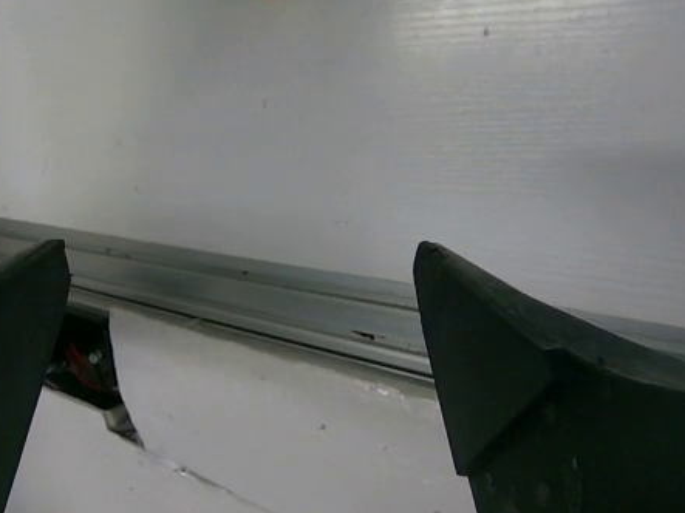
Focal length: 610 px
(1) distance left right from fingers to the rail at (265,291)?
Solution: Right: 0.7 centimeters.
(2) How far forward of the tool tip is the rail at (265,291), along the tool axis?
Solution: 13.7 centimeters.
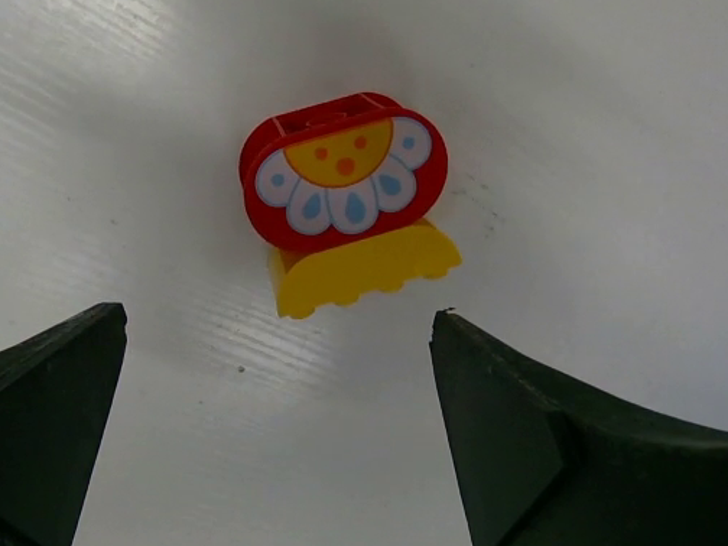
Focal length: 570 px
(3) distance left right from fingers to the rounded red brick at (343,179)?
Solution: Right: 1.9 centimeters.
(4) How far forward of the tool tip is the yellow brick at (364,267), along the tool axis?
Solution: 3.2 centimeters.
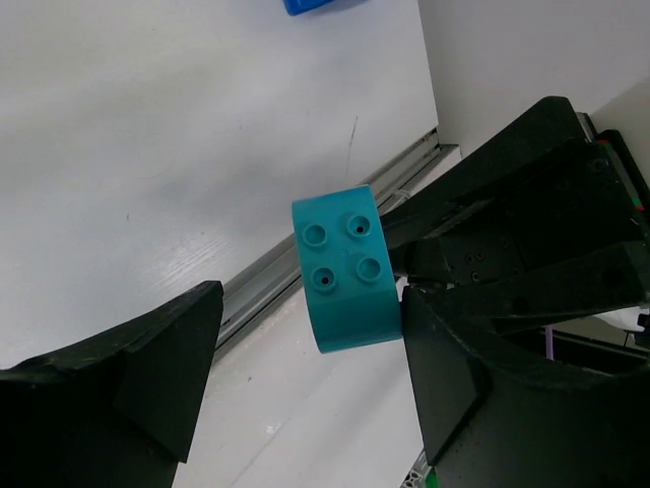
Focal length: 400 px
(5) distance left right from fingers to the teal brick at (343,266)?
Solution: Right: 1.3 centimeters.
